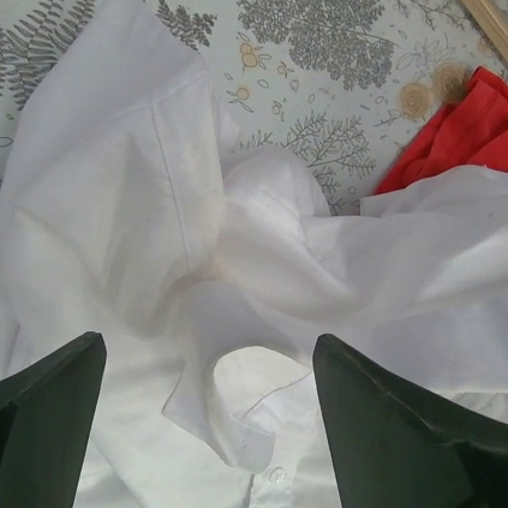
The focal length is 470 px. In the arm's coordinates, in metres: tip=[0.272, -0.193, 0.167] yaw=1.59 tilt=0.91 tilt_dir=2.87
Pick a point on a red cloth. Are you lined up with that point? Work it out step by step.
Red cloth: pixel (495, 129)
Where the gripper would land if it went straight down: (158, 323)
Offset right in the picture ≈ 0.284 m
Offset up in the picture ≈ 0.137 m
Picture right, in the arm's axes = (cos(yaw), sin(yaw)) = (cos(1.59), sin(1.59)) = (-0.019, 1.000)
Picture up, in the arm's axes = (-sin(yaw), cos(yaw)) = (-1.000, -0.019)
Move = offset right × picture right + offset up × picture up = 0.284 × (-0.019, 1.000) + 0.137 × (-1.000, -0.019) = (-0.142, 0.281) m
New position = tip + move = (0.272, -0.193) + (-0.142, 0.281) = (0.130, 0.088) m
Distance to move = √((-0.142)² + 0.281²) = 0.315 m
Lined up (within 0.02 m)? 0.315 ≥ 0.02, so no
